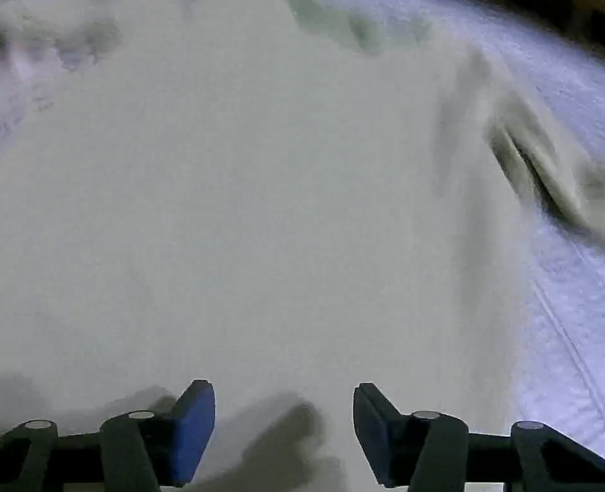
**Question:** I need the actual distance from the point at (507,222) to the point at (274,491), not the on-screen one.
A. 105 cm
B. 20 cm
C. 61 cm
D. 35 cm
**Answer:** B

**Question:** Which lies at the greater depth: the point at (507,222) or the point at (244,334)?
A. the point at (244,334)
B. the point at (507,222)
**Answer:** B

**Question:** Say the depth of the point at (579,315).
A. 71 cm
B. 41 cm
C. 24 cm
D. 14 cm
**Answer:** C

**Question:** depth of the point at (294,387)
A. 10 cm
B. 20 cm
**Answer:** B

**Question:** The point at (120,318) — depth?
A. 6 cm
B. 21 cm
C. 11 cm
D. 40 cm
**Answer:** B

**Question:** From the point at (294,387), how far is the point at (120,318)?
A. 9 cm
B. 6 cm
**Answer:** A

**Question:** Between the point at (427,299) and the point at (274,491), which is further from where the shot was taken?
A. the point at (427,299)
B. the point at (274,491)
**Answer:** A

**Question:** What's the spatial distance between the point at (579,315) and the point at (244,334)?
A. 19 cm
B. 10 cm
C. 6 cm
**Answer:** A

